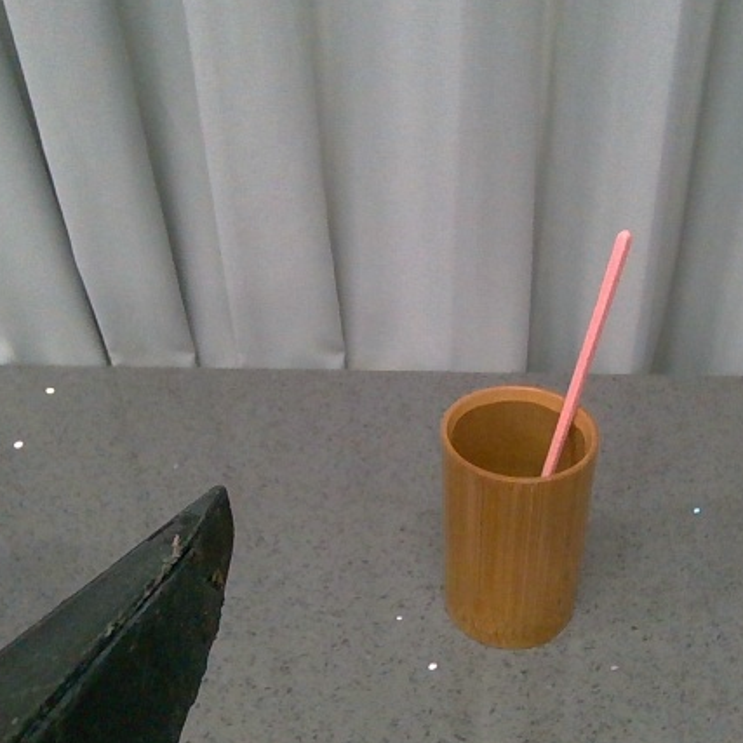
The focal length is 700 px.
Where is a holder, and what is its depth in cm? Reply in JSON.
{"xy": [517, 517], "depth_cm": 34.5}
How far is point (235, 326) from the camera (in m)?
0.631
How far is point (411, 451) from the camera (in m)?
0.551
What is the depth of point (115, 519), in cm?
48.8
